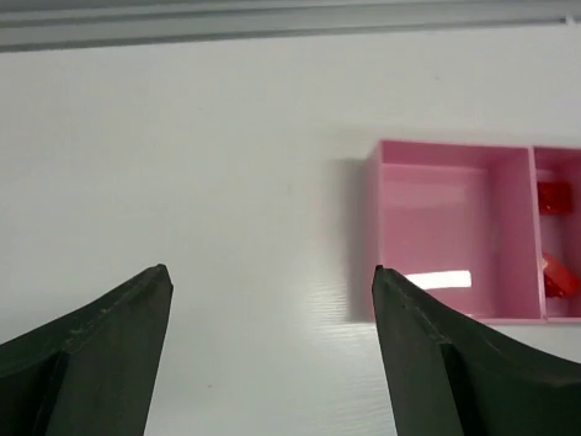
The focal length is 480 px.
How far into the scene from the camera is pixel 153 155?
1.630 feet

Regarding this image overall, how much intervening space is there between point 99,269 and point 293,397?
0.740ft

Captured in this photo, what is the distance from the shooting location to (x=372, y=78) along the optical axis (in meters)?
0.535

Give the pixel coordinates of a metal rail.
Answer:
(262, 25)

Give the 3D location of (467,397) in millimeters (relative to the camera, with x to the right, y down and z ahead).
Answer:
(27, 27, 73)

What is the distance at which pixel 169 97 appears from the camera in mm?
511

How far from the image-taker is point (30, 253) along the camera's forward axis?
468 mm

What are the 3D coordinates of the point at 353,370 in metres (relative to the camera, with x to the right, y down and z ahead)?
(0.062, 0.149, 0.472)

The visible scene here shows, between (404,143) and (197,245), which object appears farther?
(197,245)

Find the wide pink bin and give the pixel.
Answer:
(435, 228)

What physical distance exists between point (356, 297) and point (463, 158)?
178mm

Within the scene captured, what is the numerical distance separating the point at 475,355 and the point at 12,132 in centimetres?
53.0

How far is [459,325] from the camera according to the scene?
9.4 centimetres

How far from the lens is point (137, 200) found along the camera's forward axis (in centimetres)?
48.7

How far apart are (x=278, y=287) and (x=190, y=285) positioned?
0.286 ft

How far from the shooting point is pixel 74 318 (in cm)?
10.1

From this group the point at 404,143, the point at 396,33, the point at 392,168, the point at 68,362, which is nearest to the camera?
the point at 68,362

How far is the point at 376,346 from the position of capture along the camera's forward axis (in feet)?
1.568

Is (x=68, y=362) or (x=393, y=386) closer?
(x=68, y=362)
